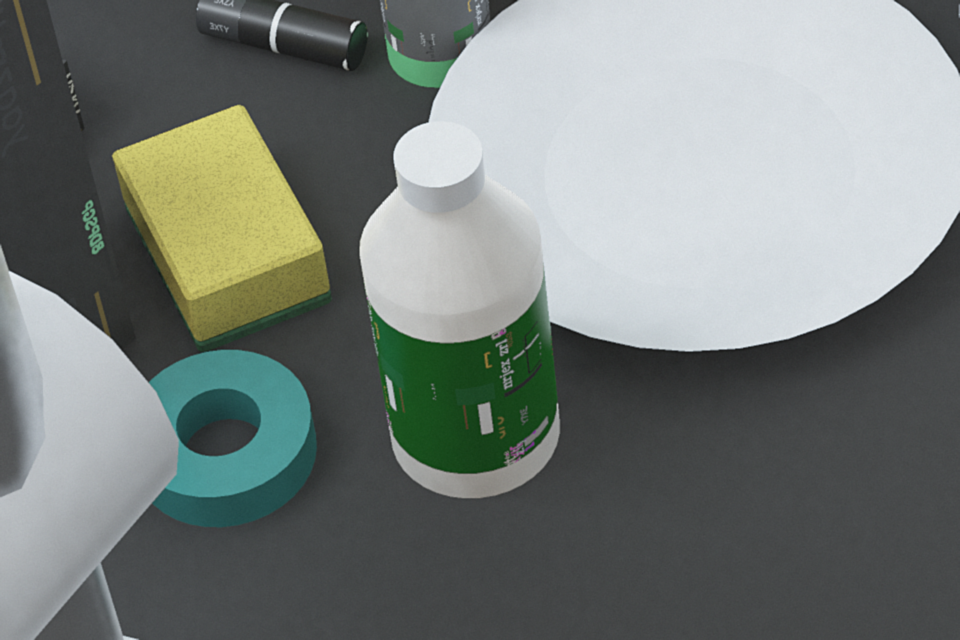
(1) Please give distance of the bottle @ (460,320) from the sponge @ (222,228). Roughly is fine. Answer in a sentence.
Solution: The estimated distance from the sponge @ (222,228) to the bottle @ (460,320) is 16 cm.
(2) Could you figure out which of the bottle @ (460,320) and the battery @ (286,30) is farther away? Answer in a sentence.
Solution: For the bottle @ (460,320) versus the battery @ (286,30), the deeper object is the battery.
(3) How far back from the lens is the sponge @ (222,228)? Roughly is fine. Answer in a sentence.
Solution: Measured from the camera, the sponge @ (222,228) is 119 cm away.
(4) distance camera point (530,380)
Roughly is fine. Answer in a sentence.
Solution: Relative to the camera, point (530,380) sits at a depth of 111 cm.
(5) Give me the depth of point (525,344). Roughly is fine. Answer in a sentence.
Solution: Point (525,344) sits 109 cm from the camera.
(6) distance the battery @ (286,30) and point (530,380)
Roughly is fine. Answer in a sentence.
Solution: A straight line from the battery @ (286,30) to point (530,380) would be 24 cm long.
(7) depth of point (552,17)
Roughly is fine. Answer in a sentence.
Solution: The camera sees point (552,17) at a depth of 127 cm.
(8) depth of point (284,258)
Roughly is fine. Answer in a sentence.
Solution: Looking through the camera, point (284,258) is about 118 cm away.
